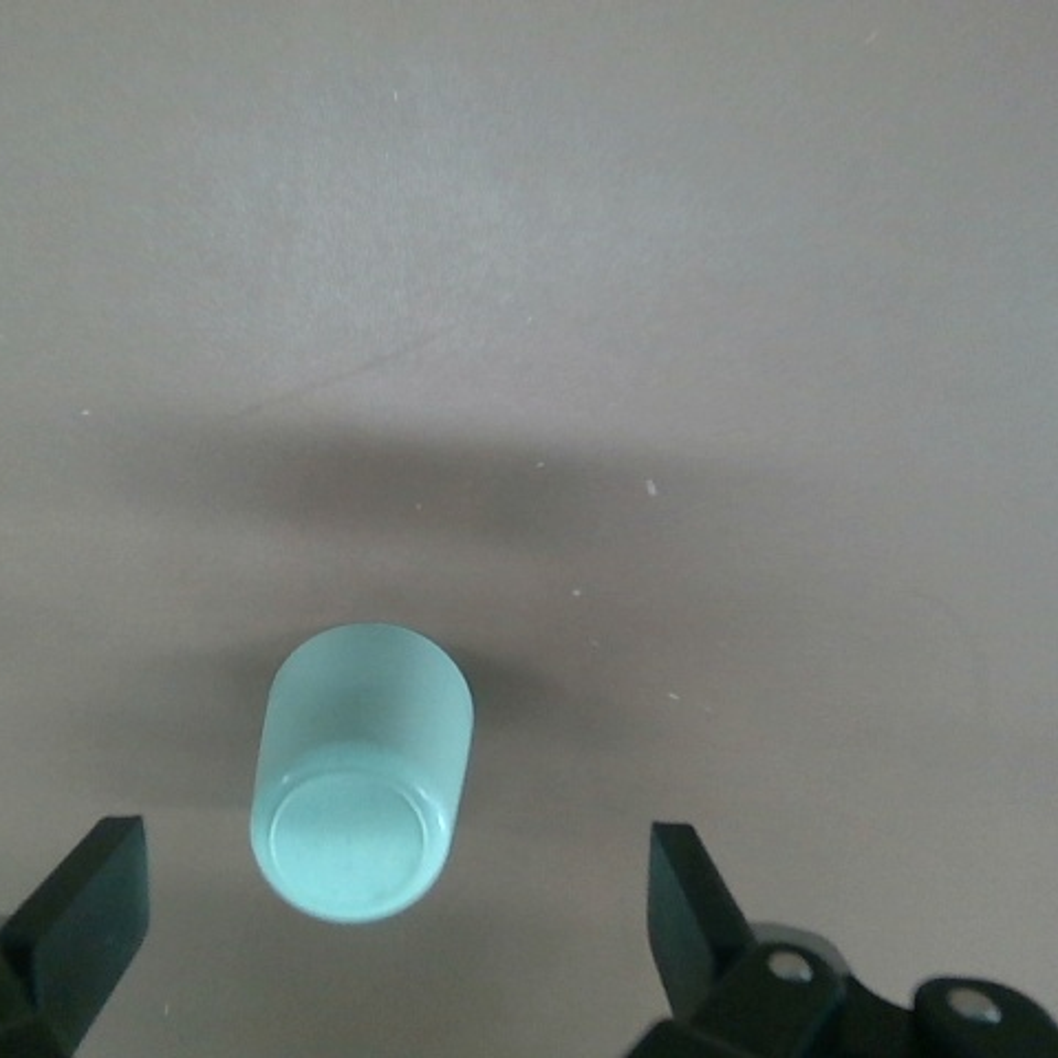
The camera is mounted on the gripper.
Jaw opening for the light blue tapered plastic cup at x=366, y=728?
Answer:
6.1 cm
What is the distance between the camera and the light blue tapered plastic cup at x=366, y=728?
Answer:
Depth: 24.6 cm.
